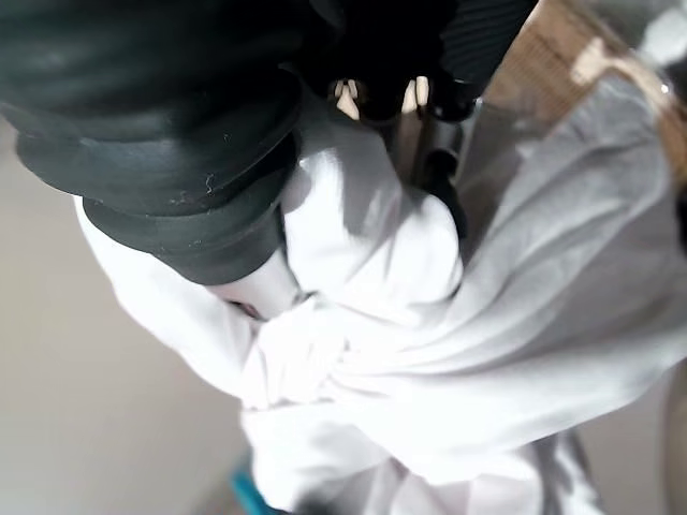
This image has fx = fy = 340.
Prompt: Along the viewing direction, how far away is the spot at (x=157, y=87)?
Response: 1.8in

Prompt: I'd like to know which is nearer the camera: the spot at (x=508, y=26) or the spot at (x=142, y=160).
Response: the spot at (x=142, y=160)

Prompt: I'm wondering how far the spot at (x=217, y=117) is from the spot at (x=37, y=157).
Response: 1.4in

